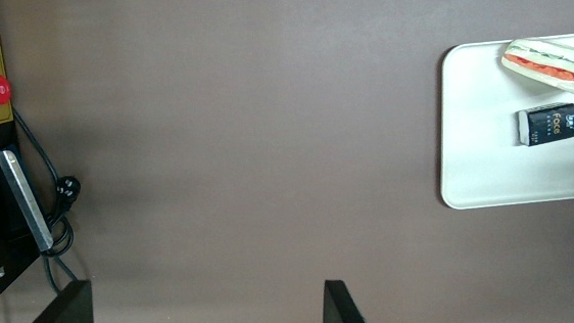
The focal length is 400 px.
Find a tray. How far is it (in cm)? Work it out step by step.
Location: (490, 170)
Edge pixels: (507, 41), (507, 203)
Size in the image = 203 − 41 = 162 px
True size ≈ 25.5 cm
Depth = focal length × true size / size in the image = 400 × 25.5 / 162 = 63.0 cm
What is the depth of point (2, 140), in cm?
55.0
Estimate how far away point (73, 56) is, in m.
0.575
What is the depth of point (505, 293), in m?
0.671
